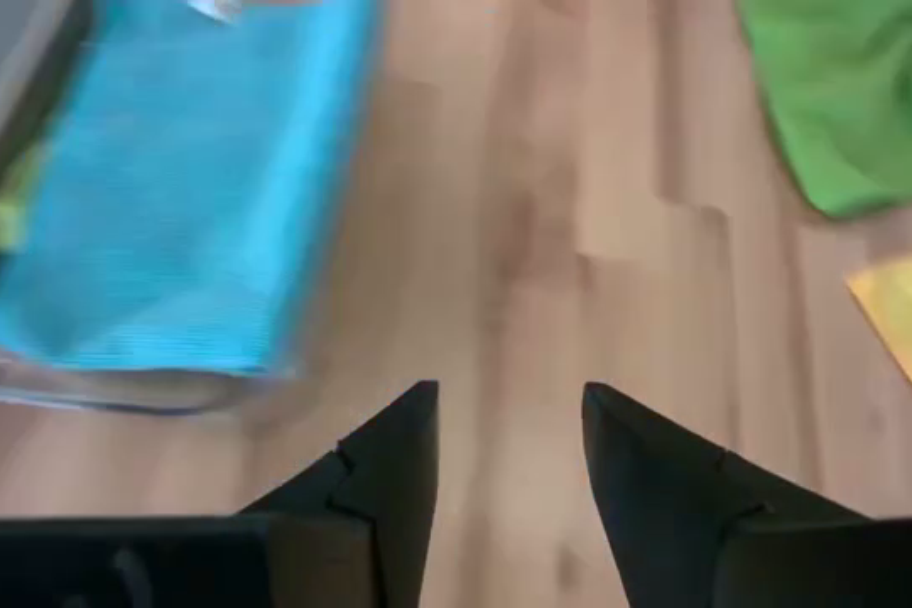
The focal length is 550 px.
### Would the centre of the photo get closer to the green towel at pixel (875, 66) if the green towel at pixel (875, 66) were nudged slightly leftward?
yes

### Sorting detections by x ascending, would the green towel at pixel (875, 66) come before or after an object sitting exactly at the image centre?
after

